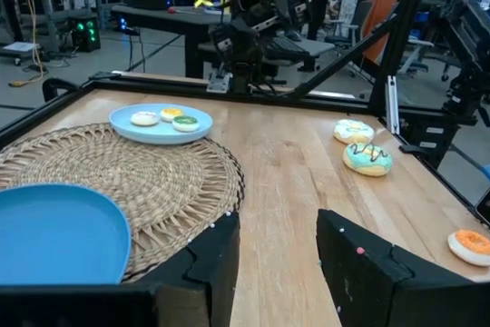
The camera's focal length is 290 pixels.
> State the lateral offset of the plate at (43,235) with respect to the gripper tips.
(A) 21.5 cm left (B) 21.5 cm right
(A) 21.5 cm left
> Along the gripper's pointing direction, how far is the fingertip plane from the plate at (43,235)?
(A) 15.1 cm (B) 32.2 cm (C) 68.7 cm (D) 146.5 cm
(A) 15.1 cm
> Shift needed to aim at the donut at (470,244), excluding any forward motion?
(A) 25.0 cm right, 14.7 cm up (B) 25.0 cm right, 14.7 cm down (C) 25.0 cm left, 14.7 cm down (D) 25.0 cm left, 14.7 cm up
(B) 25.0 cm right, 14.7 cm down
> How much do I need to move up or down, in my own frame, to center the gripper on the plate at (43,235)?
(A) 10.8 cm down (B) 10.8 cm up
(A) 10.8 cm down
